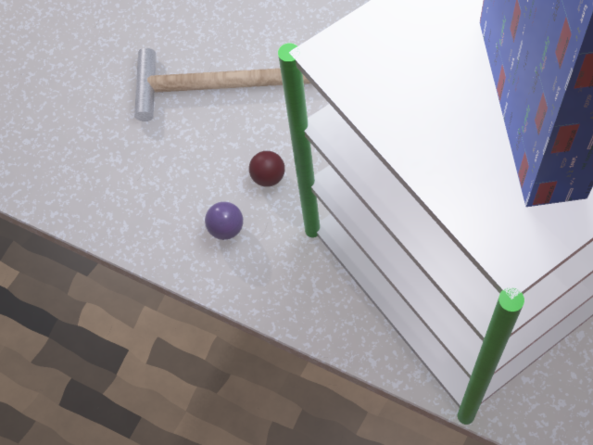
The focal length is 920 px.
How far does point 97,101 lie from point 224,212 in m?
0.298

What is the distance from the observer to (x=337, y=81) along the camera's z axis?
86.7 cm

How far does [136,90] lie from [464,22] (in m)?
0.603

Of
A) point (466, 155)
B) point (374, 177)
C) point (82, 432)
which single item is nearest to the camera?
point (466, 155)

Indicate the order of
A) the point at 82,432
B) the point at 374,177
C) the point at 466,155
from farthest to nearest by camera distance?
the point at 82,432 → the point at 374,177 → the point at 466,155

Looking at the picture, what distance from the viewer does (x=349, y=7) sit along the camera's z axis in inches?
55.39

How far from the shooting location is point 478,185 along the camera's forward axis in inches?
31.87

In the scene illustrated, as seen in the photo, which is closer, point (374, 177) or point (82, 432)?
point (374, 177)

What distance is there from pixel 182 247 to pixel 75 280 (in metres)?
0.890

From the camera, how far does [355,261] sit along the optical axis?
1213mm

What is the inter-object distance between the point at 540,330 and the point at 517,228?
270mm

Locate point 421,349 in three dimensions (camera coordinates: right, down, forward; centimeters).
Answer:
(15.7, 15.9, 115.6)

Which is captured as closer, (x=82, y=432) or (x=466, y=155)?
(x=466, y=155)

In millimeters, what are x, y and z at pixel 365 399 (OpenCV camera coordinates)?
(143, 366, 1910)

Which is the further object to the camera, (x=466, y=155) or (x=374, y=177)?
(x=374, y=177)

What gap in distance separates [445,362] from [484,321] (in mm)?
266

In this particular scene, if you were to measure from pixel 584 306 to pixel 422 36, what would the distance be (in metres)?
0.471

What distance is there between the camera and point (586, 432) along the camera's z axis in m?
1.108

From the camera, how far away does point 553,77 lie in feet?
2.156

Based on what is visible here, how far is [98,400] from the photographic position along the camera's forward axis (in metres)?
1.951

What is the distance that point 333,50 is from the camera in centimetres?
88.2

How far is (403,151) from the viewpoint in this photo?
83.0cm

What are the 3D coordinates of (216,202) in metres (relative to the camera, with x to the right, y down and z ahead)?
(-0.111, -0.028, 1.280)
